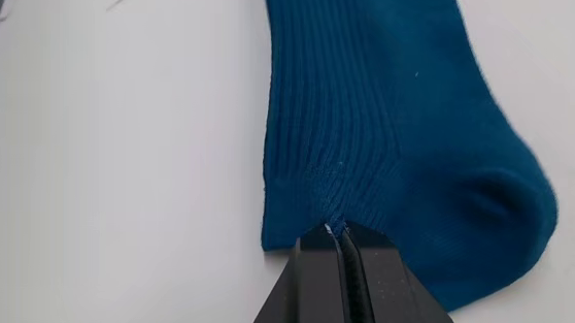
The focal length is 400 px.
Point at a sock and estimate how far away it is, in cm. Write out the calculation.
Location: (390, 138)
Edge pixels: (267, 129), (509, 127)
Apparent size = √((509 - 267)² + (129 - 127)²) = 242 px
Actual size ≈ 7.5 cm
Distance from the camera = focal length × actual size / apparent size = 400 × 7.5 / 242 = 12.4 cm
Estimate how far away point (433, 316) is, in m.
0.064
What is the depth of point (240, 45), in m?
0.143
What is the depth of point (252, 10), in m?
0.151
